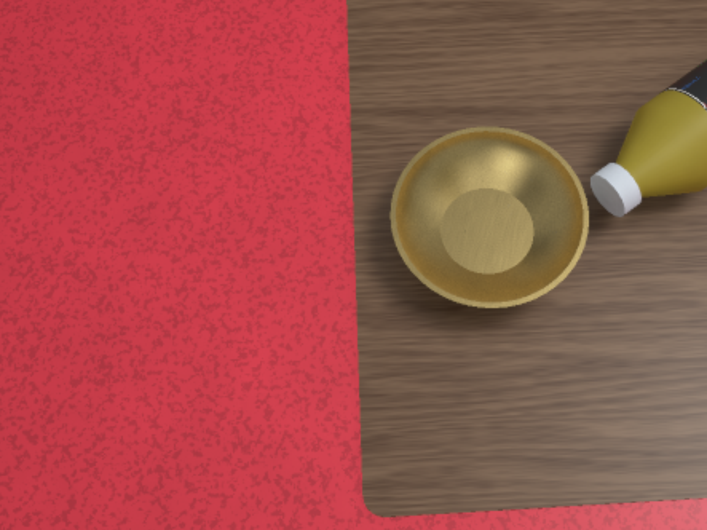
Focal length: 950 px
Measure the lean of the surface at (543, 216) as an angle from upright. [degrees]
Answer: 58
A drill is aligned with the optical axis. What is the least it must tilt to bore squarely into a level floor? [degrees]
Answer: 21
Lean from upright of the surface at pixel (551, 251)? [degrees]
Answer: 54
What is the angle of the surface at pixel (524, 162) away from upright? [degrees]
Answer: 48
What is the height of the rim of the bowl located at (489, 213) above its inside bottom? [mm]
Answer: 25
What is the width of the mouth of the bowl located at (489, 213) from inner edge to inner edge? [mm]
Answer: 111
